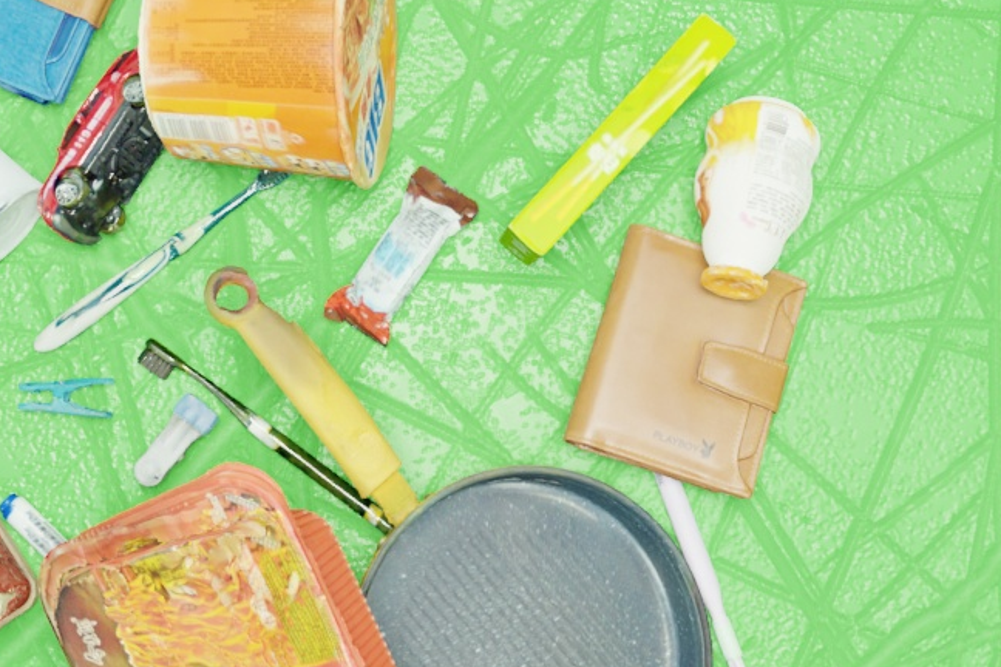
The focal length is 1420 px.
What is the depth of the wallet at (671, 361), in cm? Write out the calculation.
Opposite edges: (697, 244), (627, 463)
True size across the line of sight ≈ 12.8 cm
Size in pixels = √((697 - 627)² + (463 - 244)²) = 230 px
Distance = focal length · true size / size in pixels = 1420 · 12.8 / 230 = 79.0 cm
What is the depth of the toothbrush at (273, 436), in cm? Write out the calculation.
Opposite edges: (142, 349), (391, 527)
True size across the line of sight ≈ 17.5 cm
Size in pixels = √((391 - 142)² + (527 - 349)²) = 306 px
Distance = focal length · true size / size in pixels = 1420 · 17.5 / 306 = 81.2 cm
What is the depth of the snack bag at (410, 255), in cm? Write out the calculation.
Opposite edges: (448, 185), (354, 326)
True size across the line of sight ≈ 9.7 cm
Size in pixels = √((448 - 354)² + (326 - 185)²) = 169 px
Distance = focal length · true size / size in pixels = 1420 · 9.7 / 169 = 81.5 cm
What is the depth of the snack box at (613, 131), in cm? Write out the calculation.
Opposite edges: (721, 26), (516, 252)
True size across the line of sight ≈ 16.8 cm
Size in pixels = √((721 - 516)² + (252 - 26)²) = 305 px
Distance = focal length · true size / size in pixels = 1420 · 16.8 / 305 = 78.2 cm
